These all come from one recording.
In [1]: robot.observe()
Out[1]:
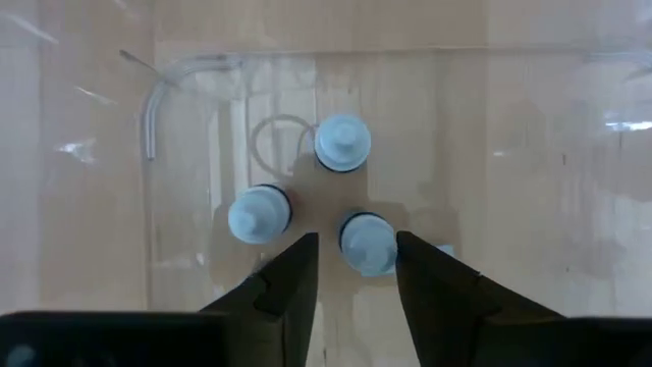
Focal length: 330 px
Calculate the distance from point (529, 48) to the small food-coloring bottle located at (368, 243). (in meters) 0.115 m or so.
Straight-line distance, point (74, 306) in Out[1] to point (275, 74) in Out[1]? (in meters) 0.132 m or so.
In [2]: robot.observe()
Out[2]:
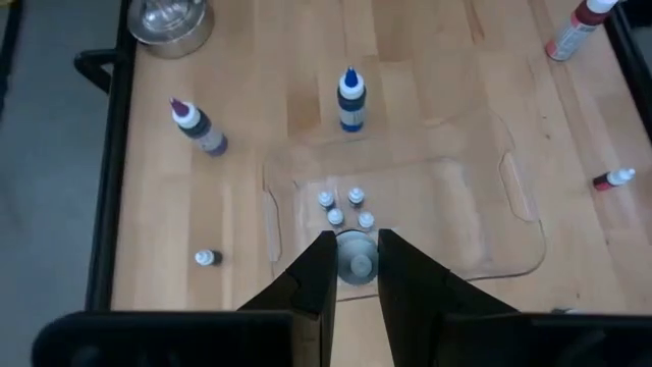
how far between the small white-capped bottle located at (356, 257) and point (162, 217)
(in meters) It's about 0.418 m.
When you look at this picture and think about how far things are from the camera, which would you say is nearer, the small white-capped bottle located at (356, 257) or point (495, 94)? The small white-capped bottle located at (356, 257) is in front.
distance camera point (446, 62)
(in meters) Depth: 0.484 m.
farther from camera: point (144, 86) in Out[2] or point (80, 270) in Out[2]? Point (80, 270) in Out[2] is deeper.
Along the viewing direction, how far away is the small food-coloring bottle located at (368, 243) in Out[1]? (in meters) The camera is 0.099 m from the small food-coloring bottle located at (368, 243) in Out[1].
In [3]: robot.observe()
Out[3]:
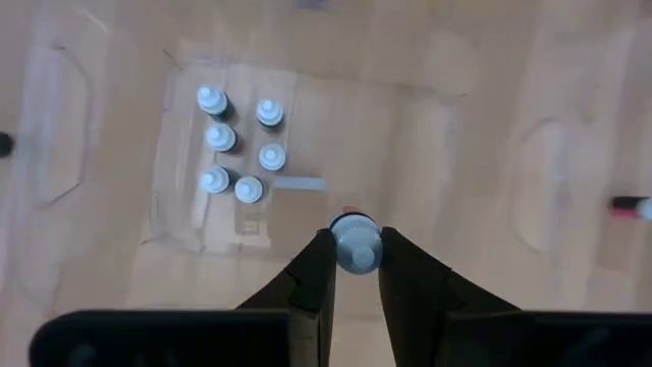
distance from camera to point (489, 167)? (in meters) About 0.282 m from the camera.
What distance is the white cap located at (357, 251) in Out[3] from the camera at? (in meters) Maybe 0.096 m.
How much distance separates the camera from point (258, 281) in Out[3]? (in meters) Estimated at 0.259 m.
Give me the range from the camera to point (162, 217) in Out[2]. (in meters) Around 0.449 m.
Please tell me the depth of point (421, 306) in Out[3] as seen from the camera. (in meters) Roughly 0.066 m.
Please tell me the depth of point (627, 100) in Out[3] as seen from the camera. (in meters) It's 0.297 m away.
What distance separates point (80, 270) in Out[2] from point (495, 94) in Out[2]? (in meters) That's roughly 1.558 m.
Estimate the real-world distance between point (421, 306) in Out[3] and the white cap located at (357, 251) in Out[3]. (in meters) Straight line: 0.032 m.
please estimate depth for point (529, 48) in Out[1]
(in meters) It's 0.142 m away.
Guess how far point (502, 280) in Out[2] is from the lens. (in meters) About 0.392 m.
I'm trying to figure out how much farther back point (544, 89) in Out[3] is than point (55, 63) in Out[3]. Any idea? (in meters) 0.045 m more distance.
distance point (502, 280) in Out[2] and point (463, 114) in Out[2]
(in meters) 0.224 m
